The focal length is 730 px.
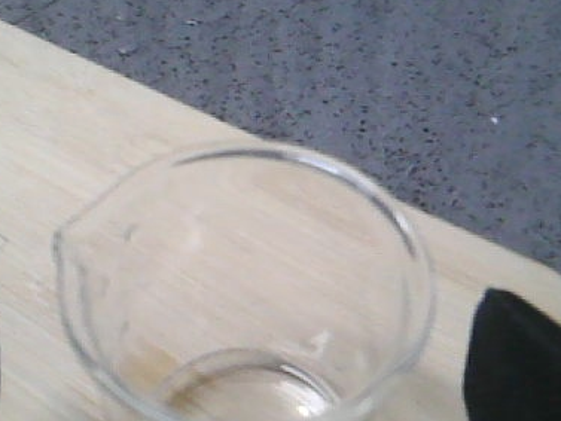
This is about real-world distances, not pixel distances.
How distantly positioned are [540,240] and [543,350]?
114mm

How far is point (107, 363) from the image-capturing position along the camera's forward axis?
14.5 cm

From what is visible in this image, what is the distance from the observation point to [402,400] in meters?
0.149

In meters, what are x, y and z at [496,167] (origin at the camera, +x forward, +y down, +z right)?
(0.225, -0.013, 0.065)

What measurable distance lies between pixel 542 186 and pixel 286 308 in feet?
0.326

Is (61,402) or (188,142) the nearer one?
(61,402)

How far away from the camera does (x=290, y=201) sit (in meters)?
0.187

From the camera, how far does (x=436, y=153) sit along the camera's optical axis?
228 millimetres

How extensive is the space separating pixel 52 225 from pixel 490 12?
19.9 centimetres

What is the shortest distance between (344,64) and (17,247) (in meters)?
0.139

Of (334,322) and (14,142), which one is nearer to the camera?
(334,322)

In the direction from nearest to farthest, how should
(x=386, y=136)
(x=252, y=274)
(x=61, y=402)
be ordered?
(x=61, y=402), (x=252, y=274), (x=386, y=136)

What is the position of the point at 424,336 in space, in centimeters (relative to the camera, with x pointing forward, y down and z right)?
(15.8, 2.6, 3.0)

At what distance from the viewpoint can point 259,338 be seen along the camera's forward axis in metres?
0.157

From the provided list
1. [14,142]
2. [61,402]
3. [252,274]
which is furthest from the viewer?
[14,142]

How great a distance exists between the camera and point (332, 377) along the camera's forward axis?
151 mm

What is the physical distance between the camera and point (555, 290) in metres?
0.168

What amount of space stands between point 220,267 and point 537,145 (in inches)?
4.67

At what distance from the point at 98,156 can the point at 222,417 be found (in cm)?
8.4

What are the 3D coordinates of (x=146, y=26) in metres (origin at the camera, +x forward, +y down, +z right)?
(0.276, -0.071, -0.052)

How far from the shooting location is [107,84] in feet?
0.716

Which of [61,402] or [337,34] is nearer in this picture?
[61,402]

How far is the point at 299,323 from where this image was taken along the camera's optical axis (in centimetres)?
16.0
